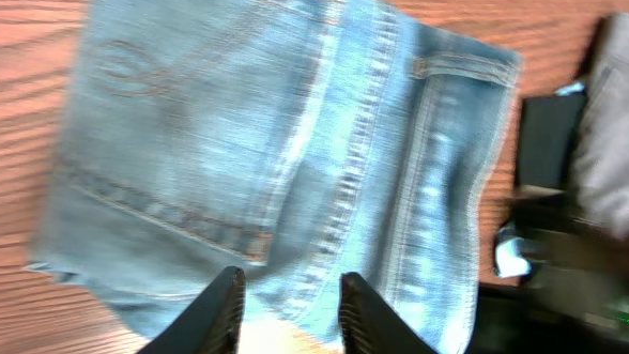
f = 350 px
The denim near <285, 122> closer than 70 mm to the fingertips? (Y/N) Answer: N.
